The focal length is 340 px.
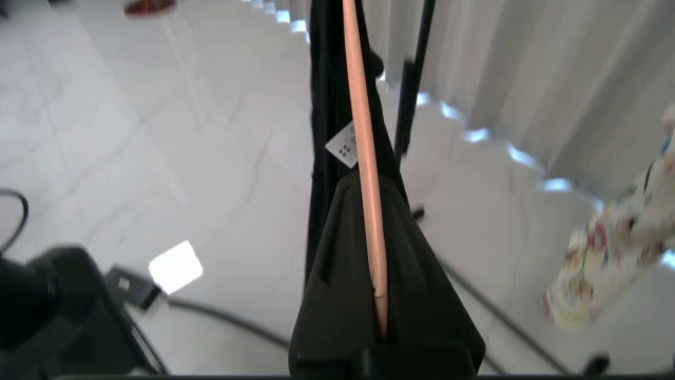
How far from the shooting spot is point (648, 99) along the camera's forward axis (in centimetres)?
108.2

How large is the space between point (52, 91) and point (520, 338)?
2688mm

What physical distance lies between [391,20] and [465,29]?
0.373 meters

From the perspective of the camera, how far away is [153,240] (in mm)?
1344

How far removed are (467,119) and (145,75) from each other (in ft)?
6.195

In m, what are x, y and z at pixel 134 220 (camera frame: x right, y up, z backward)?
(-0.834, -0.121, -1.410)

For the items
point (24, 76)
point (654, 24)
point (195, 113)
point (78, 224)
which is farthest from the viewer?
point (24, 76)

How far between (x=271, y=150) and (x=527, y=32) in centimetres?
115.9

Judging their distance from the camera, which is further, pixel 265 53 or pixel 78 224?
pixel 265 53

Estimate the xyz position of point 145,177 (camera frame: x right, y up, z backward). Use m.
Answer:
(-0.869, 0.059, -1.552)

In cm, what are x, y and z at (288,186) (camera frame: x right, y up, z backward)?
(-20.6, 2.0, -150.3)

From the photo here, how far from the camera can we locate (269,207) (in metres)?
1.437

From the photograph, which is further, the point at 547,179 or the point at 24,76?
the point at 24,76

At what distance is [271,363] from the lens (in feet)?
3.486

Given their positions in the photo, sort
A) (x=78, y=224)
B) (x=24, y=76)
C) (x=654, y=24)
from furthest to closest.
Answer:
(x=24, y=76) → (x=78, y=224) → (x=654, y=24)

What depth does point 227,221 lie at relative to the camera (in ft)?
4.577

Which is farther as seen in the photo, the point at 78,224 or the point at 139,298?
the point at 78,224

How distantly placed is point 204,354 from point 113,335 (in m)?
0.801

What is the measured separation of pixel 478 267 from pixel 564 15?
2.992 feet

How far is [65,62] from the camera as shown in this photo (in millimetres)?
2219

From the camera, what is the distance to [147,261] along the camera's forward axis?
4.227 ft

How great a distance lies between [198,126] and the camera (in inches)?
69.30

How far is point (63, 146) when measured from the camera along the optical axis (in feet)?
5.615
